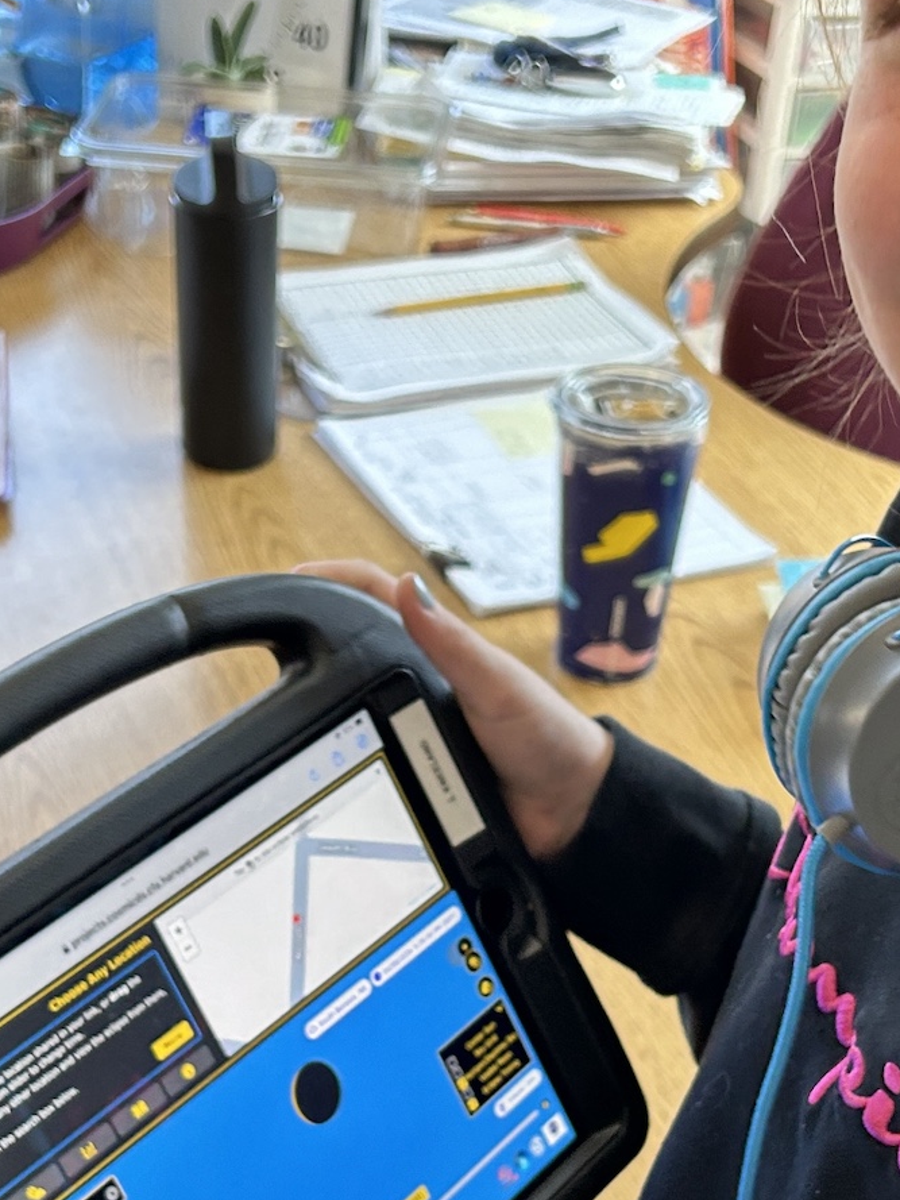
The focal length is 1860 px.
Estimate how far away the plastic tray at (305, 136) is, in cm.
166.1
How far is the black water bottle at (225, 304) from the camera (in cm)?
124.1
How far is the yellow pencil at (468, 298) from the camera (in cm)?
154.2
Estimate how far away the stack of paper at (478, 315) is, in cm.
148.9
